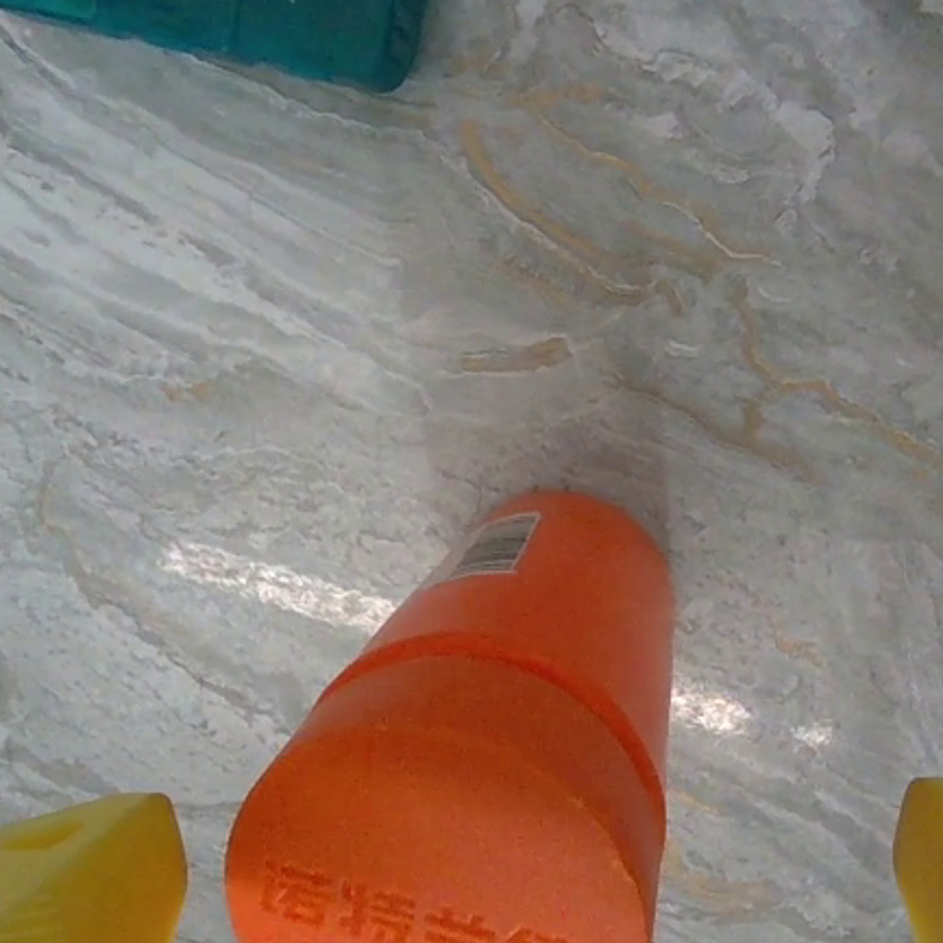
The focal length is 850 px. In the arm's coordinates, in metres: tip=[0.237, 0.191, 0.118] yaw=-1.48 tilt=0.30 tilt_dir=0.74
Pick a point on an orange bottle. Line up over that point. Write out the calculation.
Orange bottle: pixel (447, 843)
Spot straight below the gripper: (539, 828)
Offset right in the image ≈ -0.009 m
Offset up in the image ≈ 0.000 m
Image right, in the arm's axes = (cos(yaw), sin(yaw)) = (cos(-1.48), sin(-1.48)) = (0.091, -0.996)
Image up, in the arm's axes = (-sin(yaw), cos(yaw)) = (0.996, 0.091)
Move = offset right × image right + offset up × image up = -0.009 × (0.091, -0.996) + 0.000 × (0.996, 0.091) = (-0.001, 0.009) m
Goal = tip + move = (0.237, 0.191) + (-0.001, 0.009) = (0.236, 0.200) m
Length of the move = √((-0.001)² + 0.009²) = 0.009 m
Lined up before moving (within 0.02 m)? 0.009 < 0.02, so yes
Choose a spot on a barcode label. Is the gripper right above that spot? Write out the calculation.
Barcode label: pixel (495, 549)
Spot straight below the gripper: (539, 828)
Offset right in the image ≈ -0.017 m
Offset up in the image ≈ 0.018 m
Image right, in the arm's axes = (cos(yaw), sin(yaw)) = (cos(-1.48), sin(-1.48)) = (0.091, -0.996)
Image up, in the arm's axes = (-sin(yaw), cos(yaw)) = (0.996, 0.091)
Move = offset right × image right + offset up × image up = -0.017 × (0.091, -0.996) + 0.018 × (0.996, 0.091) = (0.016, 0.019) m
Goal = tip + move = (0.237, 0.191) + (0.016, 0.019) = (0.253, 0.210) m
Length of the move = √(0.016² + 0.019²) = 0.025 m
Lined up (within 0.02 m)? 0.025 ≥ 0.02, so no
